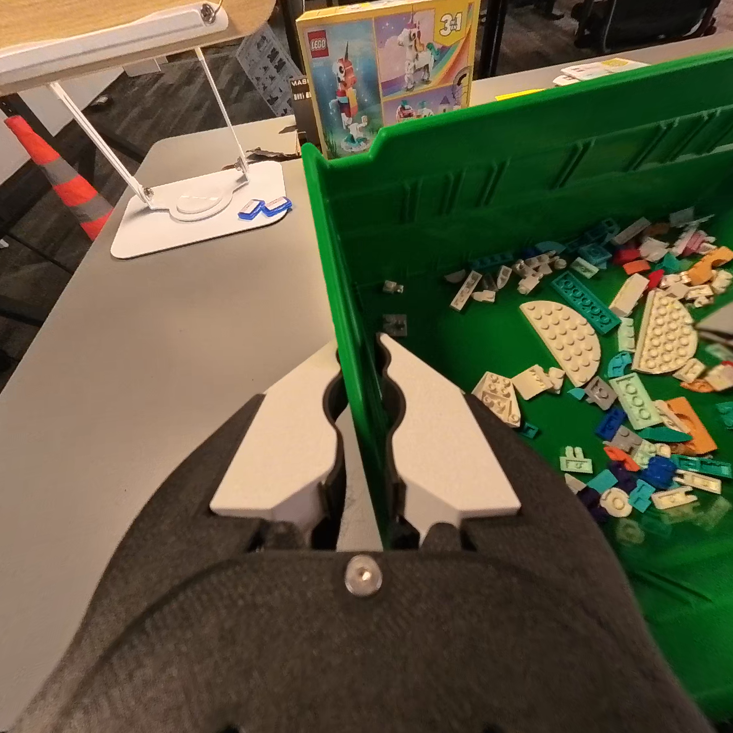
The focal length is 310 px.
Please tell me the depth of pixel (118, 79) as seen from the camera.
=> Approximately 363.6 centimetres.
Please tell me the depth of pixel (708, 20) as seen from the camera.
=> Approximately 142.6 centimetres.
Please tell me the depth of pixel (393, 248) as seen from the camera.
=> Approximately 19.5 centimetres.
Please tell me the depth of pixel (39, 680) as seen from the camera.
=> Approximately 16.7 centimetres.
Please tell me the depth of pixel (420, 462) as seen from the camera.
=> Approximately 7.4 centimetres.
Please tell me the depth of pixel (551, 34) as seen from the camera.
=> Approximately 279.3 centimetres.
